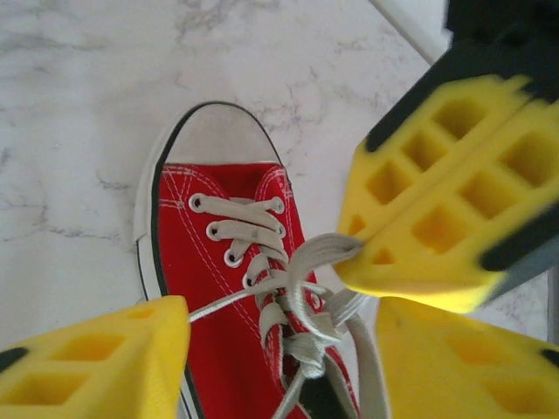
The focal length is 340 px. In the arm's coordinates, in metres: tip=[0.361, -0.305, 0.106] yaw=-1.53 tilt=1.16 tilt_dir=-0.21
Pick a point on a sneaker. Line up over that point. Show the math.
Sneaker: pixel (218, 235)
Spot straight below the gripper: (281, 314)
Offset right in the image: about -0.003 m
Offset up in the image: about 0.050 m
Image right, in the arm's axes = (cos(yaw), sin(yaw)) = (cos(-1.53), sin(-1.53)) = (0.041, -0.999)
Image up, in the arm's axes = (-sin(yaw), cos(yaw)) = (0.999, 0.041)
Move = offset right * image right + offset up * image up = -0.003 * (0.041, -0.999) + 0.050 * (0.999, 0.041) = (0.050, 0.005) m
Goal = tip + move = (0.361, -0.305) + (0.050, 0.005) = (0.411, -0.300) m
Distance to move = sqrt(0.050^2 + 0.005^2) = 0.050 m
Already lined up (within 0.02 m)? 0.050 >= 0.02, so no
